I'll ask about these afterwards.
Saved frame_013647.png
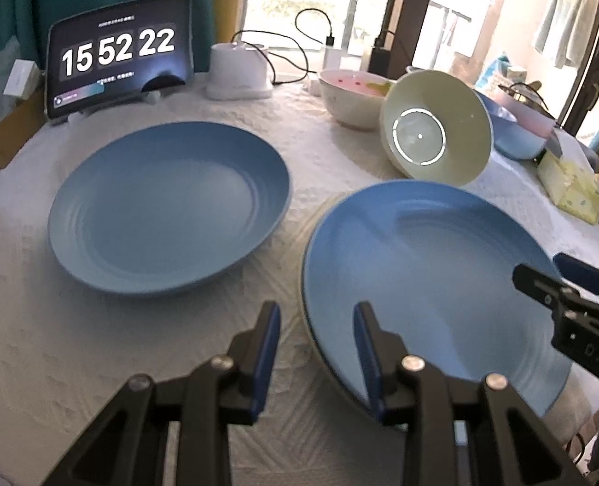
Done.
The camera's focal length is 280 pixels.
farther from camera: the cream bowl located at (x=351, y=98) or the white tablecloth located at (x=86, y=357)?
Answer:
cream bowl
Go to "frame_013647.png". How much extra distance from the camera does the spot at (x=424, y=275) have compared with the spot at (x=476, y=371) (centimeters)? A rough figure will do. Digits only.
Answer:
4
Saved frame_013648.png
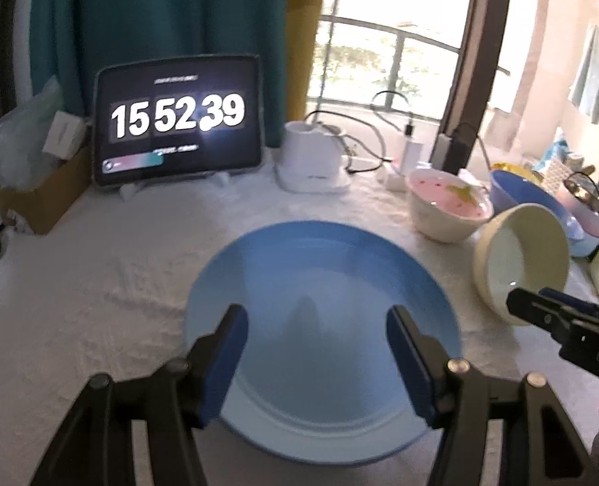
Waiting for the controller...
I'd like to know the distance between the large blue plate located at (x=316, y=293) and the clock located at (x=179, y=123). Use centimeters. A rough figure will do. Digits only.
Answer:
28
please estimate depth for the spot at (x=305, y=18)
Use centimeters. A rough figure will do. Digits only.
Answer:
30
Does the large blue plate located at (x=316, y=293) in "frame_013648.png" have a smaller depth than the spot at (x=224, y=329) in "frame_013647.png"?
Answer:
No.
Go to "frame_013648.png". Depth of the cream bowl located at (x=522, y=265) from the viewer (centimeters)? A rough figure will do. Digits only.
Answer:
25
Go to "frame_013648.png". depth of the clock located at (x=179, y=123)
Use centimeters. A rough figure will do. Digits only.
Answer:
33
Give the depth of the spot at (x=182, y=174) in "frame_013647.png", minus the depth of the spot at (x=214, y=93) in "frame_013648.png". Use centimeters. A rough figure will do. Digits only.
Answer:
-11
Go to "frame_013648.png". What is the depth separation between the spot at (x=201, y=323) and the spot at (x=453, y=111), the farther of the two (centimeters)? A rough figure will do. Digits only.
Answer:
32
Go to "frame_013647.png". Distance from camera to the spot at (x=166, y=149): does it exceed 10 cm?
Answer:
Yes.
